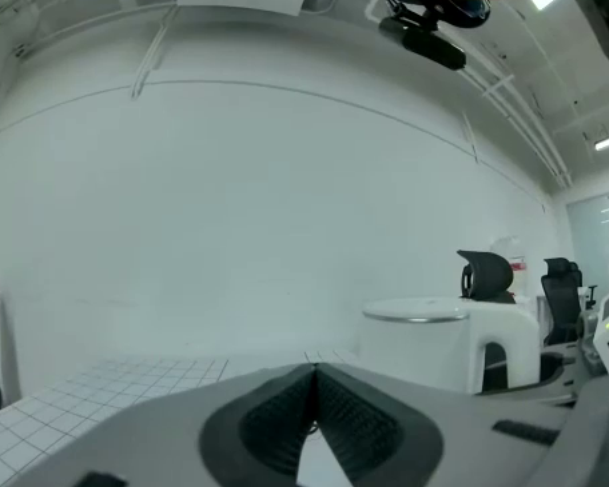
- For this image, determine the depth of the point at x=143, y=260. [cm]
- Approximately 61.2 cm.
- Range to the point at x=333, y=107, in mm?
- The depth is 965 mm.
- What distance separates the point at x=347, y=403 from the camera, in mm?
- Depth: 65 mm.
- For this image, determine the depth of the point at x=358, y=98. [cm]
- Depth: 103.2 cm.
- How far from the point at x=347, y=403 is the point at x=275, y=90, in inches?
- 47.0 in
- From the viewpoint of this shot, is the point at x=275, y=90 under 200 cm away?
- Yes
